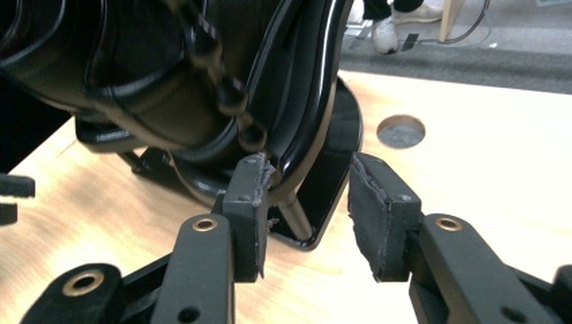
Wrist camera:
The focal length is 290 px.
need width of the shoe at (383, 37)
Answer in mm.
108
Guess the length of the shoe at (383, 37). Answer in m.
0.168
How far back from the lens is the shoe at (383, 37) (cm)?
142.0
